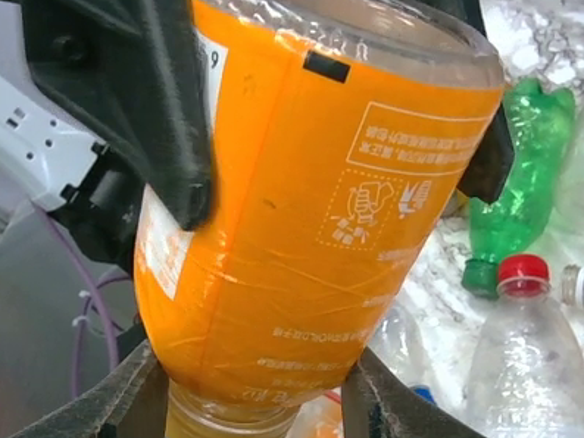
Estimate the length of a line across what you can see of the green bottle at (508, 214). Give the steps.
Actual size ≈ 15.4 cm
Endpoints: (482, 295), (547, 94)
Size in the image = √((547 − 482)² + (295 − 94)²) = 211 px
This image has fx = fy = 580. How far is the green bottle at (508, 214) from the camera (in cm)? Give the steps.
Depth = focal length × actual size / size in the image = 580 × 15.4 / 211 = 42.3 cm
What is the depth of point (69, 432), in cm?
8.7
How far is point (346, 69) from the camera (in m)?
0.081
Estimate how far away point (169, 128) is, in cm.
9.3
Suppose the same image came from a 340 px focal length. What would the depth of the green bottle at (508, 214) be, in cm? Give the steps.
Depth = focal length × actual size / size in the image = 340 × 15.4 / 211 = 24.8 cm
